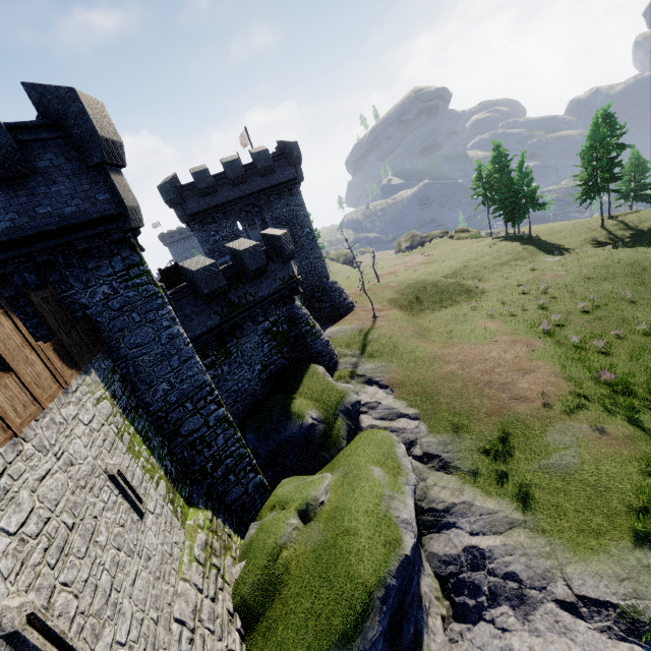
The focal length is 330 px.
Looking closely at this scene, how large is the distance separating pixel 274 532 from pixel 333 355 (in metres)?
13.1

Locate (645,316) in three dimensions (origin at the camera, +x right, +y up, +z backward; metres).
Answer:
(20.92, 0.57, -21.28)

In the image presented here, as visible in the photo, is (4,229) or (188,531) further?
(188,531)

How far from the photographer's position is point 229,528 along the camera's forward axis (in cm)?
1215

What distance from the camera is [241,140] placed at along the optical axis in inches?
1442

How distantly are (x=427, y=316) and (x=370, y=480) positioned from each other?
19228mm

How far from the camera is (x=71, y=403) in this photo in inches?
288

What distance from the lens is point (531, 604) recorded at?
909 centimetres

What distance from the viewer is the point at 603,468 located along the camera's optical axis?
11.1 m

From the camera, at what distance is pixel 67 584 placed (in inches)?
206

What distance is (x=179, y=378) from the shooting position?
460 inches

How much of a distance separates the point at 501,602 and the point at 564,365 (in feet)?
39.2

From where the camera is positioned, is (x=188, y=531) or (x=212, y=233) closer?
(x=188, y=531)

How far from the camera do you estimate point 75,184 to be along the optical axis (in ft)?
29.8

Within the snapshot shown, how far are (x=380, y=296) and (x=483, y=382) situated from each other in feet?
54.3

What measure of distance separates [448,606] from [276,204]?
2798 cm

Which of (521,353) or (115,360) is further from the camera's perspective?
(521,353)

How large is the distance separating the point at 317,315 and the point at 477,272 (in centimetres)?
1881

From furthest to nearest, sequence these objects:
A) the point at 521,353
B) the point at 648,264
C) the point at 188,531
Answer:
the point at 648,264
the point at 521,353
the point at 188,531

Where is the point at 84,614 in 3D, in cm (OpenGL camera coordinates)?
(-391, -470, -529)

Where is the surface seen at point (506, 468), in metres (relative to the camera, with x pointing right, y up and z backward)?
(7.23, -5.72, -13.03)

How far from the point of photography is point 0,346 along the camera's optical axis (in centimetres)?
598

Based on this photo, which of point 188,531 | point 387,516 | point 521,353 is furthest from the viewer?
point 521,353
